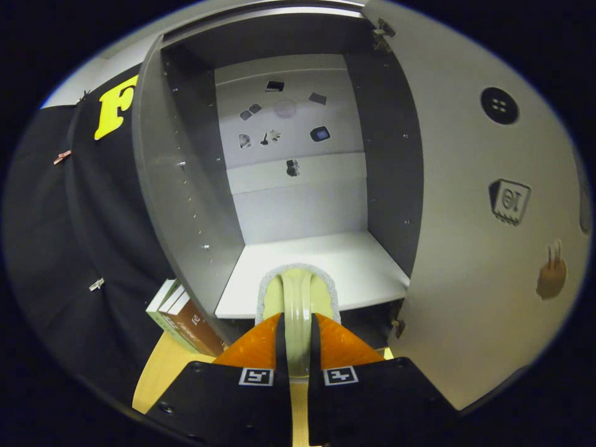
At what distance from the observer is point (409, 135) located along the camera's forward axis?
0.821 ft

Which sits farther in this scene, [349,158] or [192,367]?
[349,158]

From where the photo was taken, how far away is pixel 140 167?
15.5cm

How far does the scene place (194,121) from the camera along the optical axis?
289 mm

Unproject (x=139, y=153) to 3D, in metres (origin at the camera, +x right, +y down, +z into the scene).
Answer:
(-0.162, -0.085, 0.148)

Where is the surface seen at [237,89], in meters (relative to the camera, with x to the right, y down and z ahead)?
(-0.155, -0.399, 0.396)

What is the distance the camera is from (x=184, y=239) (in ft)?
0.770

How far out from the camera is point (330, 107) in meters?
0.428

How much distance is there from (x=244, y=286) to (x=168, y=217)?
209 mm

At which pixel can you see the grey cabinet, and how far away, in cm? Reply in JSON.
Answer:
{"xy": [182, 186], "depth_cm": 24.7}

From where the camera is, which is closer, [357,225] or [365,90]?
[365,90]

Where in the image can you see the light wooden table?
[164,372]

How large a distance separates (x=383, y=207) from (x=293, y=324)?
37.9cm

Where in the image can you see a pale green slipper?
[297,292]

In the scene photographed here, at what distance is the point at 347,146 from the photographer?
47.2cm

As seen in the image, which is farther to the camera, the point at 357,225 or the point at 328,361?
the point at 357,225

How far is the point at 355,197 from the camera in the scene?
1.734 ft

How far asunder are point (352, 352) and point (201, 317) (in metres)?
0.366

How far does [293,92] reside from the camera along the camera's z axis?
409mm

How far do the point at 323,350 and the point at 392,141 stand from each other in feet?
1.214
